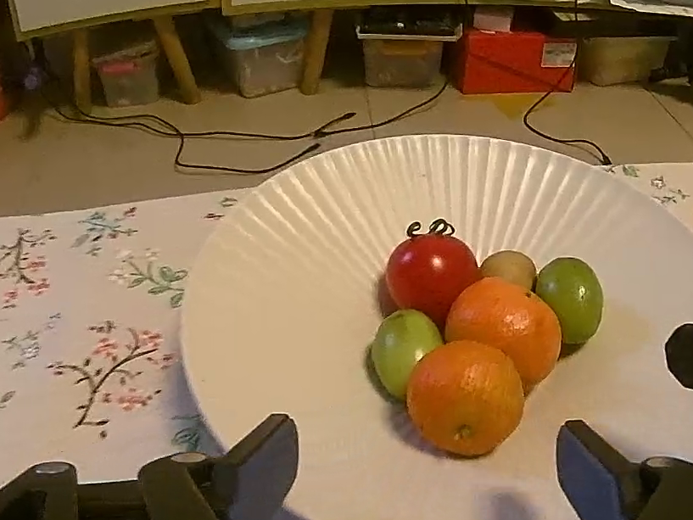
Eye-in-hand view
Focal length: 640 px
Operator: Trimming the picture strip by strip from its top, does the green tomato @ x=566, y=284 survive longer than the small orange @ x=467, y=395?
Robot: No
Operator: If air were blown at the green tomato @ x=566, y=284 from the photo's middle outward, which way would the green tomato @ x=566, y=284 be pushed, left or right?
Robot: Right
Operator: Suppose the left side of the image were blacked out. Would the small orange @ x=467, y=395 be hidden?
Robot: No
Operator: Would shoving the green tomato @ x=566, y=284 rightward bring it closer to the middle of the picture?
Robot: No
